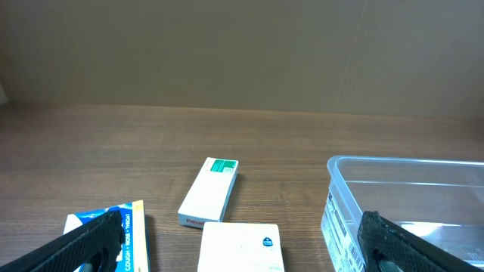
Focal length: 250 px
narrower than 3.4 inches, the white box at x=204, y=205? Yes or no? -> yes
